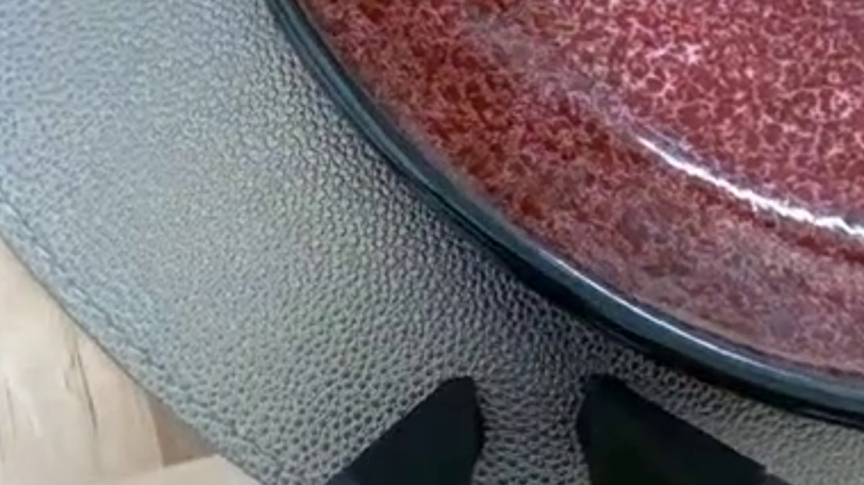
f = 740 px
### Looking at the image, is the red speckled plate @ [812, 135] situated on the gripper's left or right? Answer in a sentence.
In this image, the red speckled plate sits on the gripper's right.

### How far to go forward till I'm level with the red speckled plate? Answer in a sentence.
Along the tool axis, the red speckled plate sits beyond the tool tip by 1.4 cm.

